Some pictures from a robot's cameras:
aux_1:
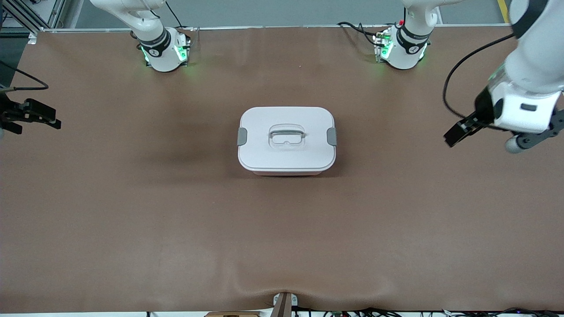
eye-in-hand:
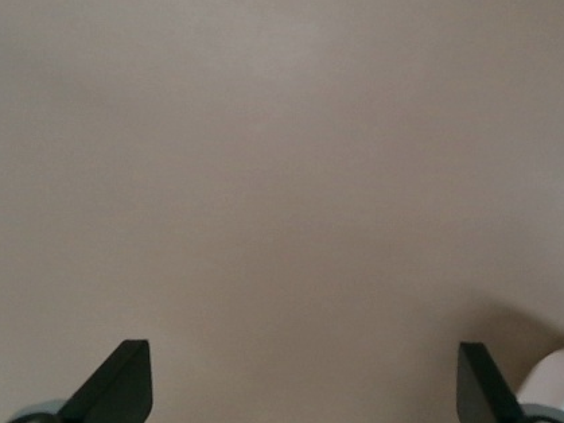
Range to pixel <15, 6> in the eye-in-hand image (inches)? 24.6 inches
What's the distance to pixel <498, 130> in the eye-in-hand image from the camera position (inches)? 21.5 inches
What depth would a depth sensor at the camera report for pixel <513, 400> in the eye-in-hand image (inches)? 4.6 inches
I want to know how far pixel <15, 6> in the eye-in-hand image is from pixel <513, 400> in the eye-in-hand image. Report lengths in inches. 27.0 inches
